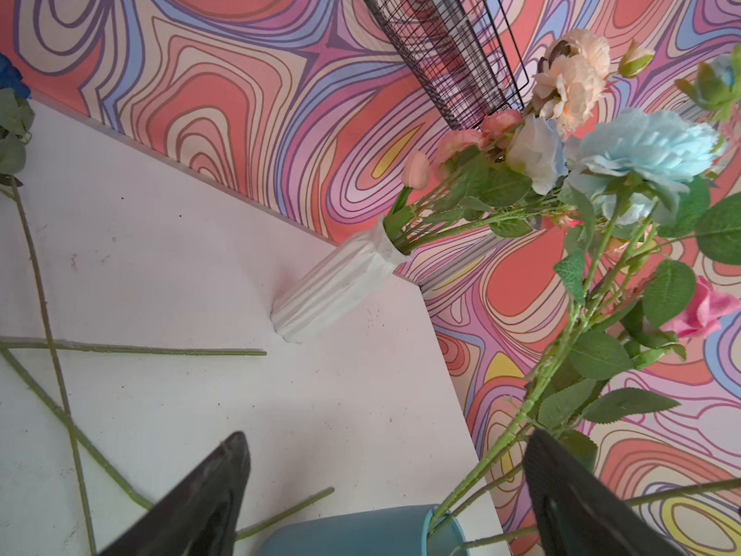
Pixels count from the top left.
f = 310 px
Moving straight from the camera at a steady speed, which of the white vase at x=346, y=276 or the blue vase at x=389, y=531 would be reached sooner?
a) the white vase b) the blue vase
b)
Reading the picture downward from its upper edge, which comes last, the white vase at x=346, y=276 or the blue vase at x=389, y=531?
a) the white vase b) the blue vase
b)
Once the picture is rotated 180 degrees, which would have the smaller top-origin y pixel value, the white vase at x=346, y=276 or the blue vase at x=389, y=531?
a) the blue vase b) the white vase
a)
